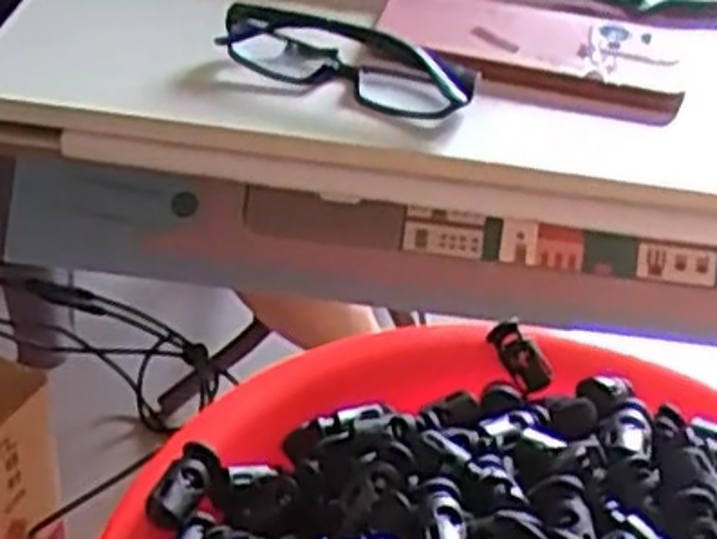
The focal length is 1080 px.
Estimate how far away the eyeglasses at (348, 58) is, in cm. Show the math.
Edges: (224, 21), (473, 100)
Actual span: about 13.5 cm
Span in pixels = sqrt((473 - 224)^2 + (100 - 21)^2) = 261 px
Depth = focal length * actual span / span in pixels = 1080 * 13.5 / 261 = 55.9 cm
